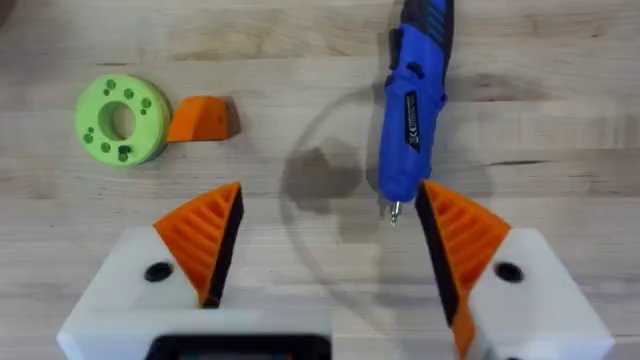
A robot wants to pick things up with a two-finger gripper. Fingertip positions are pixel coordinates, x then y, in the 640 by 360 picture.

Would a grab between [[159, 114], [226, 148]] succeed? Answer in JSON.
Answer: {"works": true}

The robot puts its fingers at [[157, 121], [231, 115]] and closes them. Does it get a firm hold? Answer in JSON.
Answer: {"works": true}

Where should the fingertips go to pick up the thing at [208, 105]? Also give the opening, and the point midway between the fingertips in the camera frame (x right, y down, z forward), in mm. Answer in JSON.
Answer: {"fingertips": [[155, 126], [235, 118]], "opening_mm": 69, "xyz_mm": [-109, -44, 307]}

